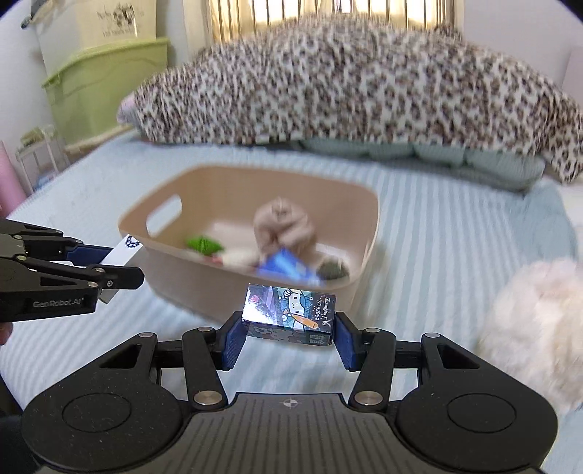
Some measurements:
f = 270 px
- whats closer to the camera the beige plastic bin @ (221, 199) or the beige cloth
= beige cloth
- Give your best guess for how wide the beige cloth is. In centimeters, please. Roughly is fine.
= 8
